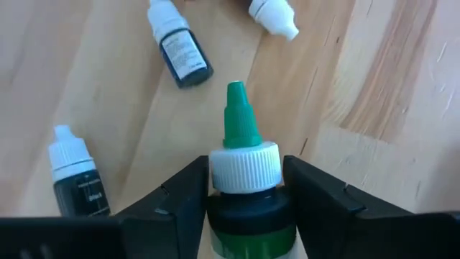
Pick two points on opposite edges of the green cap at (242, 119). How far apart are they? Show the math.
Actual span ≈ 2.7 cm
Edge pixels: (242, 82), (242, 147)
Apparent span = 147 − 82 = 65 px
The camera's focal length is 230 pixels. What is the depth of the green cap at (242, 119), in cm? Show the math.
Distance = focal length × actual span / apparent span = 230 × 2.7 / 65 = 9.6 cm
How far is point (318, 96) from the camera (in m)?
0.123
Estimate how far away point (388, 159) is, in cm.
12.2
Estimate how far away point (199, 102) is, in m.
0.121
